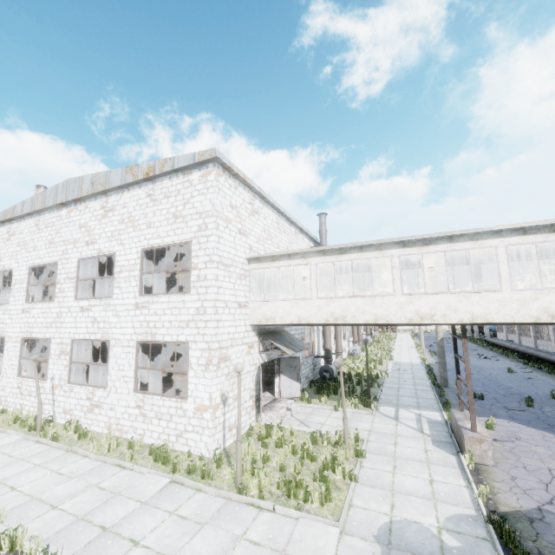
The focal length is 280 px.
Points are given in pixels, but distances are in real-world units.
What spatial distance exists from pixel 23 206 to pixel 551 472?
26554mm

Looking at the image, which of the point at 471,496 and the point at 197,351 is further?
the point at 197,351

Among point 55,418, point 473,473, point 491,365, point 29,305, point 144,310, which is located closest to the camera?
point 473,473

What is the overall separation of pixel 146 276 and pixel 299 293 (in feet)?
47.7

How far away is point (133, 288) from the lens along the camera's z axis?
39.9 feet

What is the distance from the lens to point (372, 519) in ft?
21.7

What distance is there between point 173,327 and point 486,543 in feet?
34.9

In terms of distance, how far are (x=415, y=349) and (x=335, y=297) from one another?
33.4m

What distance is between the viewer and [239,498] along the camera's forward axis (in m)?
7.31

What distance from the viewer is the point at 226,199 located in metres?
11.7

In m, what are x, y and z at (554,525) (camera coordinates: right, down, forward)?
(6.31, 5.66, 6.32)

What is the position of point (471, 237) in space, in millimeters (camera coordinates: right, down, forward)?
(6624, -1378, 9484)

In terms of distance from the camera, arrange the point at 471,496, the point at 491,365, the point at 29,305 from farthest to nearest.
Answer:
the point at 491,365, the point at 29,305, the point at 471,496

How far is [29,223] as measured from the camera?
16.5 m

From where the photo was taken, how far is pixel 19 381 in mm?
14906

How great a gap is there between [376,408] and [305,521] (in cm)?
915

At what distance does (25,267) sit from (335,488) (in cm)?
1928

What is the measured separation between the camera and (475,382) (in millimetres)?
19359

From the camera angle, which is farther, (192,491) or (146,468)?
(146,468)

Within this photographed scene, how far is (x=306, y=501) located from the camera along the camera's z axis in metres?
7.24

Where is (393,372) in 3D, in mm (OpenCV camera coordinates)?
(9713, 7967, 23281)

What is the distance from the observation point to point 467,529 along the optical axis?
6266mm

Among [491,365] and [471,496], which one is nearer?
[471,496]
